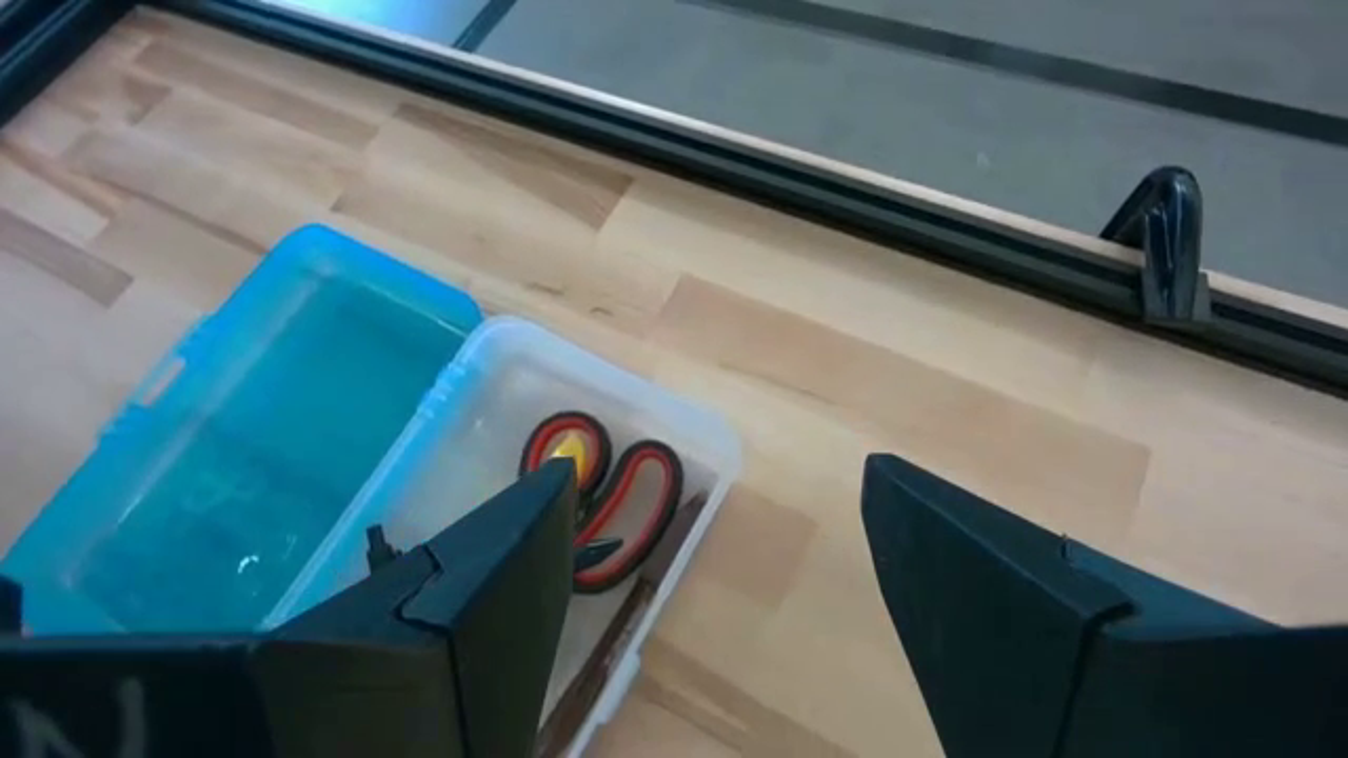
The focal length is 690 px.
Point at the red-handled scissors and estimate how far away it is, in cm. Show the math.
Position in the image: (611, 556)
Edges: (572, 410), (643, 558)
Apparent size = √((643 - 572)² + (558 - 410)²) = 164 px
Real size ≈ 7.3 cm
Depth = focal length × real size / apparent size = 690 × 7.3 / 164 = 30.7 cm
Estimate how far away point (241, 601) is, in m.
0.30
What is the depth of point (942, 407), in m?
0.30
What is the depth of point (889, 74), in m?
1.57
